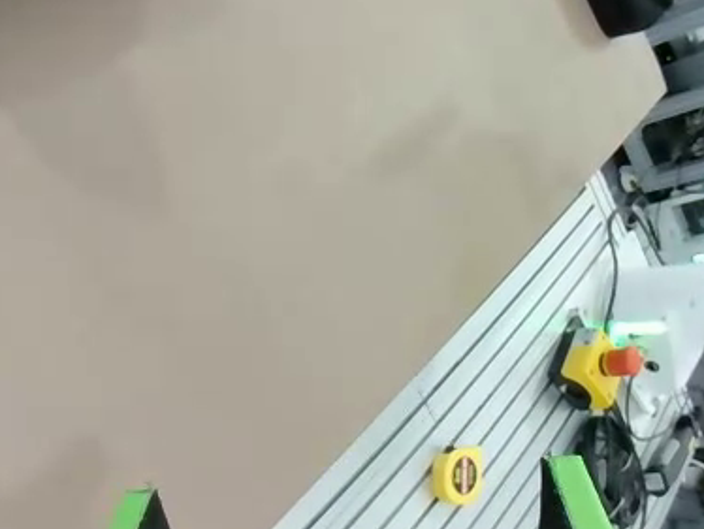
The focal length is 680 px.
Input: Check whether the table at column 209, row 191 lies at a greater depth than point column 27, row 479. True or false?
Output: True
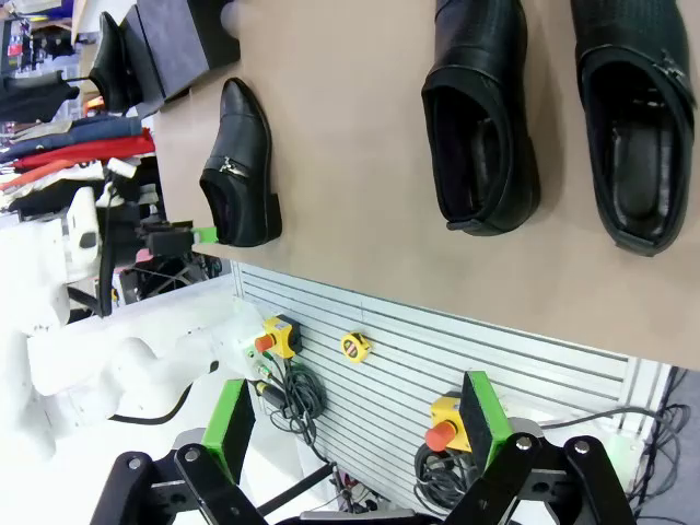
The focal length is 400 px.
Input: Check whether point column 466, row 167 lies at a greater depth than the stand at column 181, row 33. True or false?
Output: False
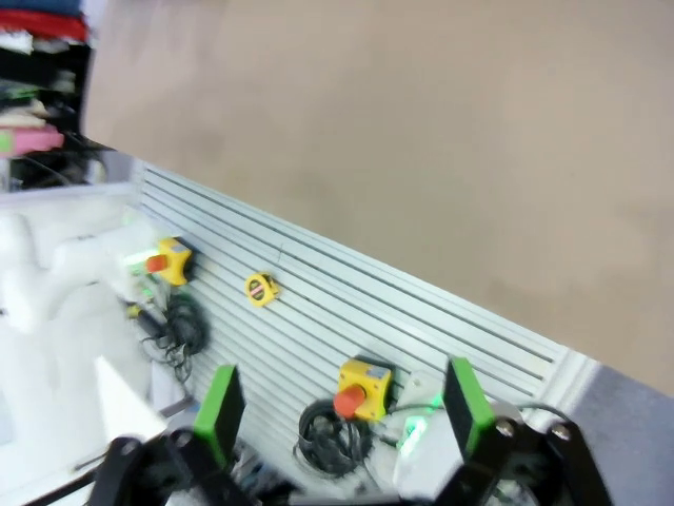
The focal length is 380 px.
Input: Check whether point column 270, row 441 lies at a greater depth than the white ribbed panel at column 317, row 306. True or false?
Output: True
